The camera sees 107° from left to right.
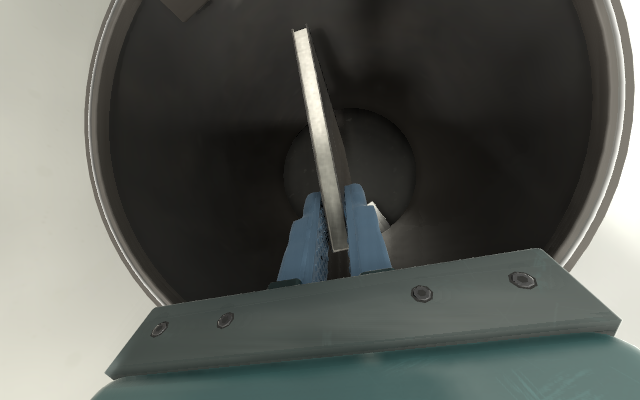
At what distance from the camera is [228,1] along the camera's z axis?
164 mm

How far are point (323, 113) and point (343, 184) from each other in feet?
0.167

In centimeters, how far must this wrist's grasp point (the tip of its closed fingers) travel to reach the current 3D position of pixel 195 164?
13.4

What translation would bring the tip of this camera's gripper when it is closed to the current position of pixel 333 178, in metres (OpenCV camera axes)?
(-0.003, -0.013, -0.015)

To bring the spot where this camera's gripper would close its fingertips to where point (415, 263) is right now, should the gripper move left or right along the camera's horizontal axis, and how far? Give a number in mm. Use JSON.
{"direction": "right", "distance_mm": 69}

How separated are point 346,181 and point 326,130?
0.082 meters

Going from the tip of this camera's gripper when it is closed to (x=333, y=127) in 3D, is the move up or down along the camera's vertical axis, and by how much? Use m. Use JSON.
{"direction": "up", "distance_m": 0.061}

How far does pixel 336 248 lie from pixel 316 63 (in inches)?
4.95

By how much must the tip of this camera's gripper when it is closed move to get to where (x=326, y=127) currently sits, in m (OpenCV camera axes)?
(-0.007, -0.043, -0.013)

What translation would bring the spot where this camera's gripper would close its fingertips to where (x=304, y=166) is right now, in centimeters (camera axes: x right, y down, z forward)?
(-3.9, -6.2, 28.3)

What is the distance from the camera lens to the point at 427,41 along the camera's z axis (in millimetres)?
193

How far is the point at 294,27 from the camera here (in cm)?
21.2

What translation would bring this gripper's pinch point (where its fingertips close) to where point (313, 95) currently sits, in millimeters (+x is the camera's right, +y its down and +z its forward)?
(-15, -67, -3)

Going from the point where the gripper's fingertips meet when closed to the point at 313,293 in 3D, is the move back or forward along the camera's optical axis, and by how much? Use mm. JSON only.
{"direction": "back", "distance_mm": 89}

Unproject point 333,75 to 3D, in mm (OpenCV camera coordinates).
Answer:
(17, -159, 305)

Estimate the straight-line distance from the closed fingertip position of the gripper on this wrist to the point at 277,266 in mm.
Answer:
109

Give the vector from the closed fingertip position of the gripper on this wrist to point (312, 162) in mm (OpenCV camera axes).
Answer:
(-24, -69, 281)

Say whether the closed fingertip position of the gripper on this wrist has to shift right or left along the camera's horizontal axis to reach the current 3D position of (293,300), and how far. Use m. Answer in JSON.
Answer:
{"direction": "left", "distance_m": 0.018}

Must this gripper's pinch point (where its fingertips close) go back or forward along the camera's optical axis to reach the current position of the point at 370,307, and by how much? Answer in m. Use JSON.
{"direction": "back", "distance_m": 0.097}

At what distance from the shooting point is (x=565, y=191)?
103mm
